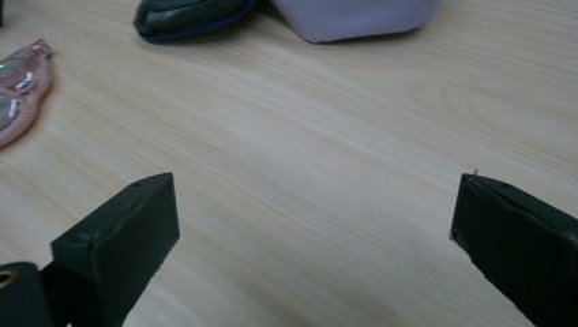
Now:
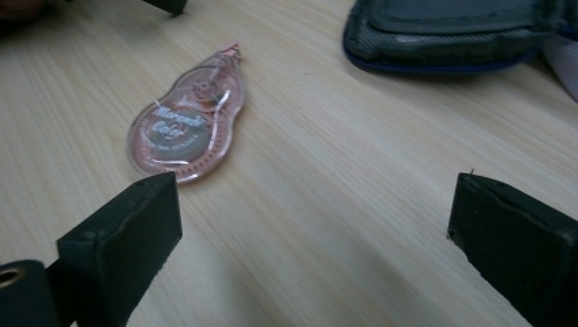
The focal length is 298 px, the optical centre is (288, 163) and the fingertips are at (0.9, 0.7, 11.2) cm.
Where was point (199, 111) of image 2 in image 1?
[6, 93]
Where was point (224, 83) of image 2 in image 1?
[29, 70]
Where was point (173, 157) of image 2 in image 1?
out of view
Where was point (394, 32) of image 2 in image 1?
[163, 9]
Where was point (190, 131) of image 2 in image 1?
out of view
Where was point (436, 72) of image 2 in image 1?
[195, 33]
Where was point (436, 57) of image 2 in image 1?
[190, 21]
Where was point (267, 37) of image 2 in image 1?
[77, 33]
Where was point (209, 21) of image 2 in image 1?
[28, 28]
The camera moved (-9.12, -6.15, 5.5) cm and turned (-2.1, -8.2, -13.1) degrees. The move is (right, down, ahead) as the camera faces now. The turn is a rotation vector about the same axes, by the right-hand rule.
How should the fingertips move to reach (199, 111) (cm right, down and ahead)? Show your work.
Same point in image 1: (6, 93)
Lens distortion: small
Without the rotation = (6, 93) rotated by (2.1, 8.2, 13.1) degrees = (96, 38)
Parallax in x = 96 − 199 = -103 px
Pixels from centre = 96 − 288 = -192 px
Depth = (focal length × move right − pixels from centre × move ahead) ÷ parallax = (298 × (-9.12) − (-192) × 5.5) ÷ (-103) = (-2717.76 − (-1056)) ÷ (-103) = -1661.76 ÷ (-103) = 16.1 cm
Right of the camera = (x − centre x) × depth ÷ focal length = (199 − 288) × 16.1 ÷ 298 = -4.8 cm
Down from the camera = (y − centre y) × depth ÷ focal length = (111 − 163) × 16.1 ÷ 298 = -2.8 cm
Offset = (right, down, depth) − fingertips = (-4.8, -2.8, 16.1) − (0.9, 0.7, 11.2) = (-5.7, -3.5, 4.9) cm
If I closed now, would that point be between the fingertips? no
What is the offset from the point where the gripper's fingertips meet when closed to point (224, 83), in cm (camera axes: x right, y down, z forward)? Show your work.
Same point in image 1: (29, 70)
Lens distortion: small
Without the rotation = (29, 70) rotated by (2.1, 8.2, 13.1) degrees = (118, 20)
Parallax in x = 118 − 224 = -106 px
Pixels from centre = 118 − 288 = -170 px
Depth = (focal length × move right − pixels from centre × move ahead) ÷ parallax = (298 × (-9.12) − (-170) × 5.5) ÷ (-106) = (-2717.76 − (-935)) ÷ (-106) = -1782.76 ÷ (-106) = 16.8 cm
Right of the camera = (x − centre x) × depth ÷ focal length = (224 − 288) × 16.8 ÷ 298 = -3.6 cm
Down from the camera = (y − centre y) × depth ÷ focal length = (83 − 163) × 16.8 ÷ 298 = -4.5 cm
Offset = (right, down, depth) − fingertips = (-3.6, -4.5, 16.8) − (0.9, 0.7, 11.2) = (-4.5, -5.2, 5.6) cm
If I closed now, would that point be between the fingertips? no
